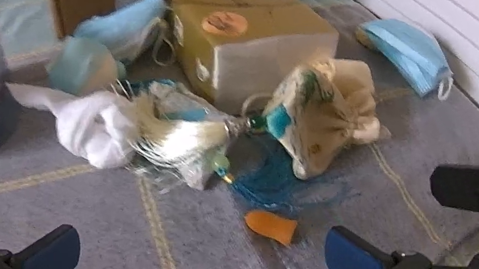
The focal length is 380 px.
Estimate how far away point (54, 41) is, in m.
0.331
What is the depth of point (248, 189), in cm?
20.8
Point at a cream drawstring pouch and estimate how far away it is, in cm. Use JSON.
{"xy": [314, 123], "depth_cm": 21.4}
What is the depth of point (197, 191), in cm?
21.7
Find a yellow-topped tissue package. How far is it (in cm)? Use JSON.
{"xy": [248, 27], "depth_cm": 23.4}
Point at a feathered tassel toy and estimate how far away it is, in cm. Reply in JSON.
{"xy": [182, 138], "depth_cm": 20.5}
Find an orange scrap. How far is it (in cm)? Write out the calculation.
Location: (270, 227)
Edge pixels: (244, 216), (295, 234)
Apparent size = sqrt((295 - 244)**2 + (234 - 216)**2) = 54 px
True size ~ 2.9 cm
Depth = focal length * true size / apparent size = 380 * 2.9 / 54 = 20.4 cm
